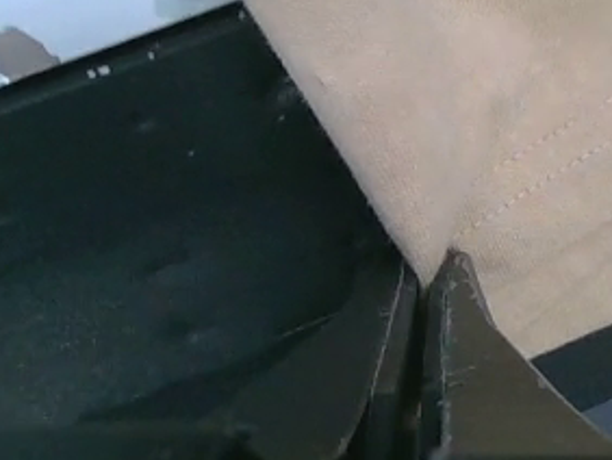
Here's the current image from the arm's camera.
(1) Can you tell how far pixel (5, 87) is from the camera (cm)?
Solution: 15.0 cm
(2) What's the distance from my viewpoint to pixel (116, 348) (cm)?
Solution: 17.0 cm
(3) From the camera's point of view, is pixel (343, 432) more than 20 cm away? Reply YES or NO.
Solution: NO
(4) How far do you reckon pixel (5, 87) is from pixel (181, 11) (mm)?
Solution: 31 mm
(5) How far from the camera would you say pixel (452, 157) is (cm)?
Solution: 14.8 cm
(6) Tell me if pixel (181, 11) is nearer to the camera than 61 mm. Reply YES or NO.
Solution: NO
